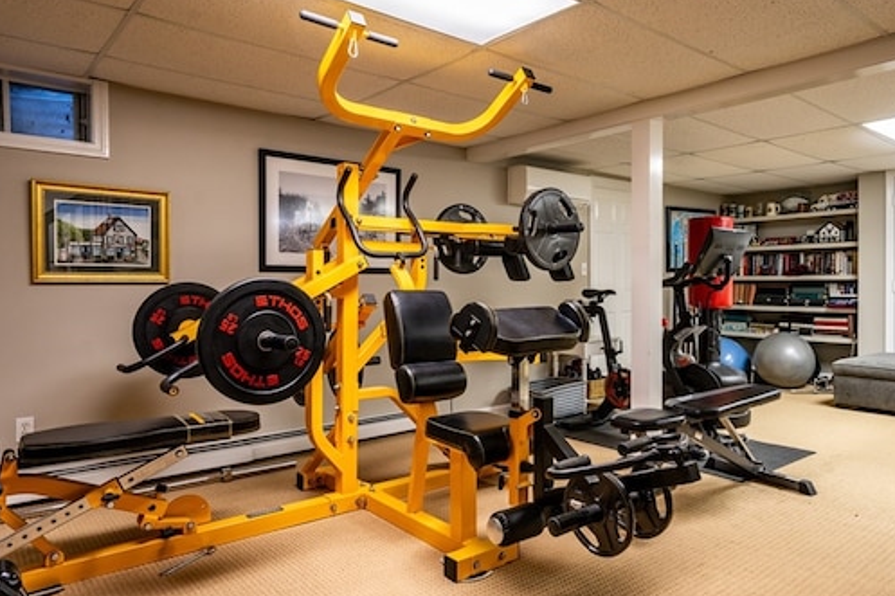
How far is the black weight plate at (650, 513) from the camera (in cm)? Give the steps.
Endpoints: (653, 488), (653, 538)
True size ≈ 15.5 cm
Apparent size = 538 - 488 = 50 px
Focal length ≈ 650 px
Depth = focal length × true size / apparent size = 650 × 15.5 / 50 = 201.5 cm
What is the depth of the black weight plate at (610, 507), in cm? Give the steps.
Endpoints: (604, 472), (604, 558)
True size ≈ 25.6 cm
Apparent size = 558 - 472 = 86 px
Depth = focal length × true size / apparent size = 650 × 25.6 / 86 = 193.5 cm
